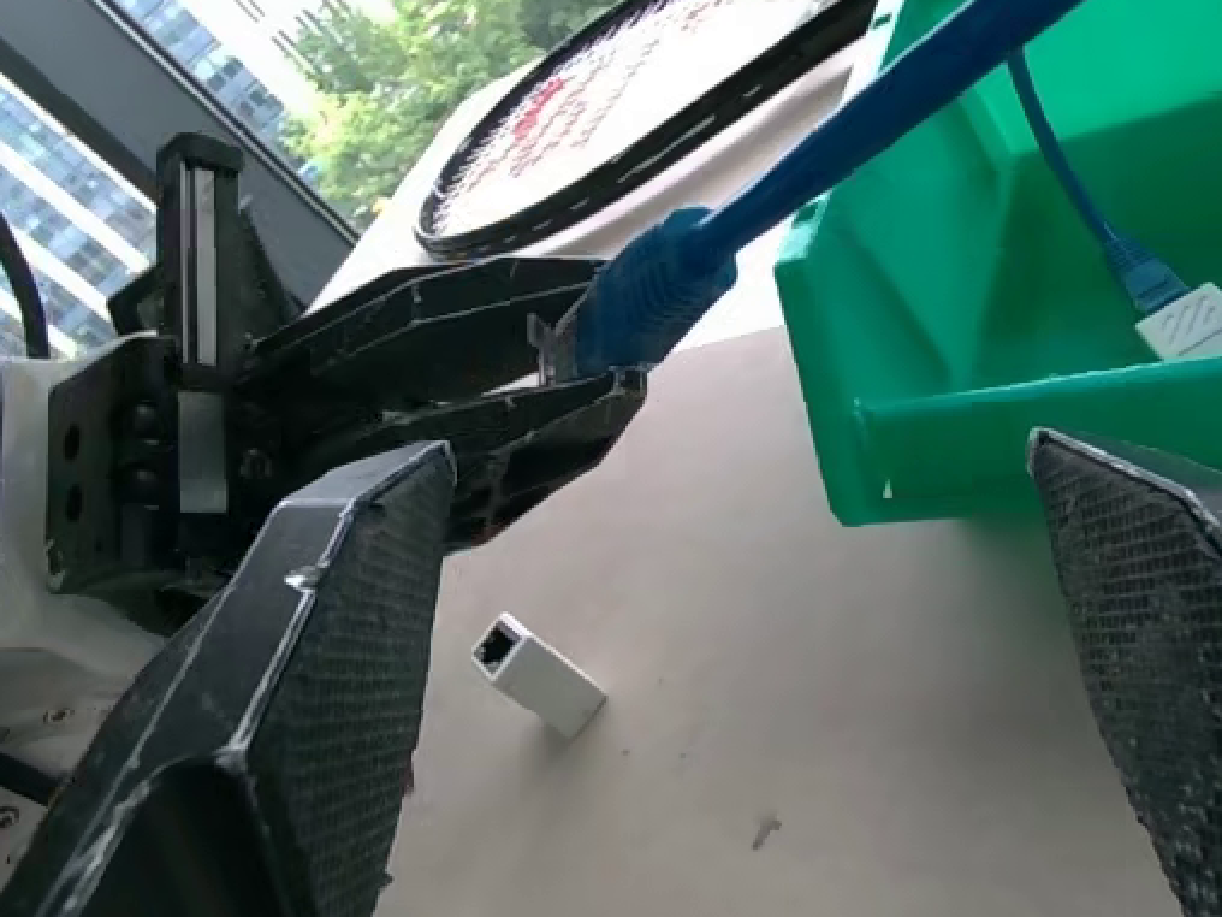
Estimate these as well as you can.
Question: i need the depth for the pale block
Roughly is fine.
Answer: 0.20 m

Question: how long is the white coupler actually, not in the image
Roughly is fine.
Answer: 0.04 m

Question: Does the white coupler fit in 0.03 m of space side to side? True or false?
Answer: true

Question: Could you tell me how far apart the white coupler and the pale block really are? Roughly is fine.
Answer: 0.18 m

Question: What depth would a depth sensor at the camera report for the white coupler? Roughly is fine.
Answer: 0.26 m

